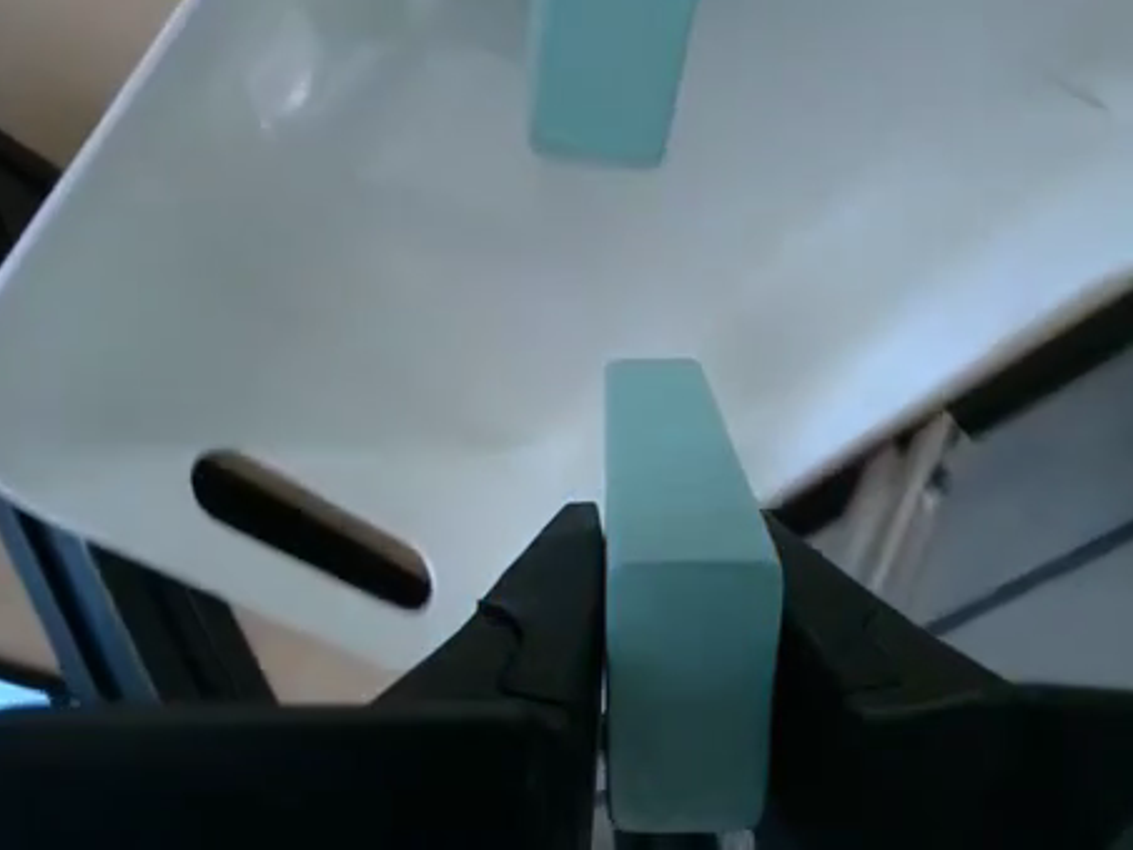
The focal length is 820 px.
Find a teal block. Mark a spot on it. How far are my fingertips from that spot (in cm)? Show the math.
Where the fingertips would meet: pixel (662, 548), depth ≈ 11.0 cm
Teal block: pixel (695, 570), depth ≈ 7.0 cm
Forward = object depth - fingertip depth = 7.0 - 11.0 = -4.0 cm
Right of the fingertips ≈ -0.1 cm
Down from the fingertips ≈ -0.5 cm
Total distance = √(forward² + right² + down²) = √((-4.0)² + (-0.1)² + (-0.5)²) = 4.0 cm
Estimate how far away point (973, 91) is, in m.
0.178
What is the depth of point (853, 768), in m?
0.060
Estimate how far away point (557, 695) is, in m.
0.060
